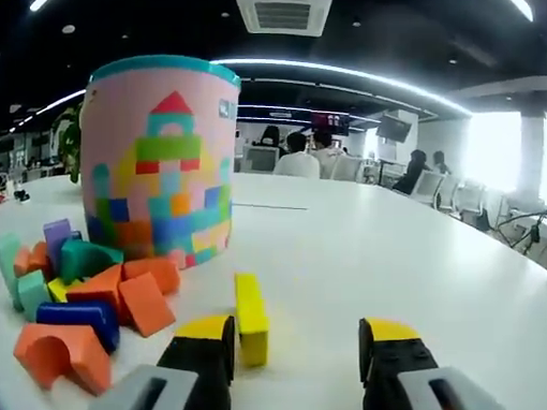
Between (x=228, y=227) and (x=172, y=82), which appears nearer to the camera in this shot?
(x=172, y=82)

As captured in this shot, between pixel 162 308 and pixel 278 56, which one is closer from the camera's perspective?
pixel 162 308

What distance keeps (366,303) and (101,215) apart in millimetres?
251

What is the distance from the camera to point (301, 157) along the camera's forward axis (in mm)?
2188

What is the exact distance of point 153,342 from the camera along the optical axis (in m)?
0.11

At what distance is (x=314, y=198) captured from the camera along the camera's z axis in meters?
0.57

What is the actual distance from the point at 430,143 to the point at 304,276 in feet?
20.64

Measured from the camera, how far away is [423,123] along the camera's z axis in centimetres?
501.1

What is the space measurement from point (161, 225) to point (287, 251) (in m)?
0.15

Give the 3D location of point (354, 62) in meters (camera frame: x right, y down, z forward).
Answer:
(1.358, -2.520, 3.193)

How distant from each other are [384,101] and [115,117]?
19.559 ft

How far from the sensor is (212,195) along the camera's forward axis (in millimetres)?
220

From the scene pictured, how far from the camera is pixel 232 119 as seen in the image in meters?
0.23

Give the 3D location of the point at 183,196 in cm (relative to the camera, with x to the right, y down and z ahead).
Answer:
(-8.1, -0.8, 19.2)

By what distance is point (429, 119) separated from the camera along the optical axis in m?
4.71

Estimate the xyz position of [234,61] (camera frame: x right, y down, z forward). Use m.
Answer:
(-0.742, -2.600, 3.451)

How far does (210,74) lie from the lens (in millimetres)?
180

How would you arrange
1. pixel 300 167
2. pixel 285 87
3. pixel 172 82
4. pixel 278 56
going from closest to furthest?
1. pixel 172 82
2. pixel 300 167
3. pixel 278 56
4. pixel 285 87

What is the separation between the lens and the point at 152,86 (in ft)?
0.49

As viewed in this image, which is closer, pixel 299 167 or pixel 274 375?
pixel 274 375

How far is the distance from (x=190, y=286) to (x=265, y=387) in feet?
0.38

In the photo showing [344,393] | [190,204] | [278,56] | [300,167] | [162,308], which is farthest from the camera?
[278,56]

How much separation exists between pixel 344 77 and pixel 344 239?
192.16 inches
